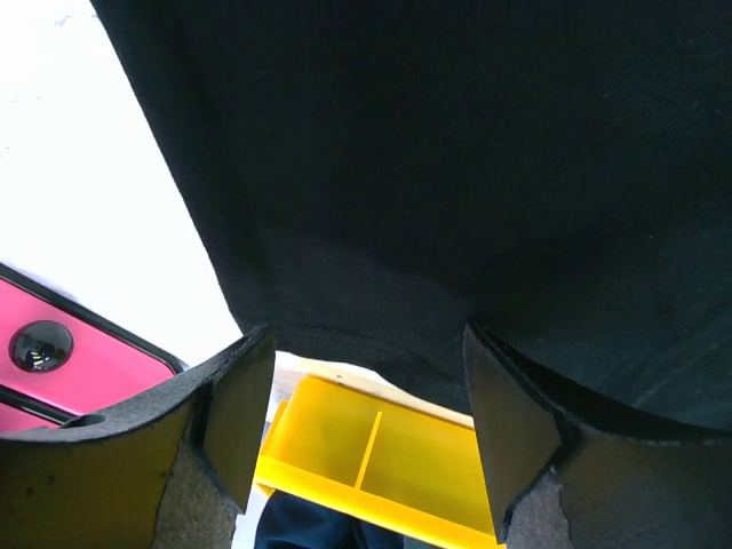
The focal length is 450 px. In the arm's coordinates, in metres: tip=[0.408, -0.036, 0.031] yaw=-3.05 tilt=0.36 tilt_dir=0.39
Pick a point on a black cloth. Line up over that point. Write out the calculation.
Black cloth: pixel (397, 170)
Where the gripper would land: (378, 305)
Offset right in the picture ≈ 0.003 m
Offset up in the picture ≈ 0.059 m
Picture right, in the arm's axes = (cos(yaw), sin(yaw)) = (cos(-3.05), sin(-3.05)) = (-0.996, -0.091)
Picture up, in the arm's axes = (-sin(yaw), cos(yaw)) = (0.091, -0.996)
Move = offset right · picture right + offset up · picture up = 0.003 · (-0.996, -0.091) + 0.059 · (0.091, -0.996) = (0.002, -0.059) m
Goal = tip + move = (0.408, -0.036) + (0.002, -0.059) = (0.410, -0.095) m
Length of the move = √(0.002² + (-0.059)²) = 0.059 m
Lined up before the move (within 0.02 m)? 0.059 ≥ 0.02, so no
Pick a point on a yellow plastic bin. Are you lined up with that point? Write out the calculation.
Yellow plastic bin: pixel (382, 462)
Where the gripper would land: (378, 305)
Offset right in the picture ≈ 0.012 m
Offset up in the picture ≈ -0.108 m
Picture right, in the arm's axes = (cos(yaw), sin(yaw)) = (cos(-3.05), sin(-3.05)) = (-0.996, -0.091)
Picture up, in the arm's axes = (-sin(yaw), cos(yaw)) = (0.091, -0.996)
Move = offset right · picture right + offset up · picture up = 0.012 · (-0.996, -0.091) + (-0.108) · (0.091, -0.996) = (-0.022, 0.106) m
Goal = tip + move = (0.408, -0.036) + (-0.022, 0.106) = (0.386, 0.070) m
Length of the move = √((-0.022)² + 0.106²) = 0.108 m
Lined up (within 0.02 m)? 0.108 ≥ 0.02, so no
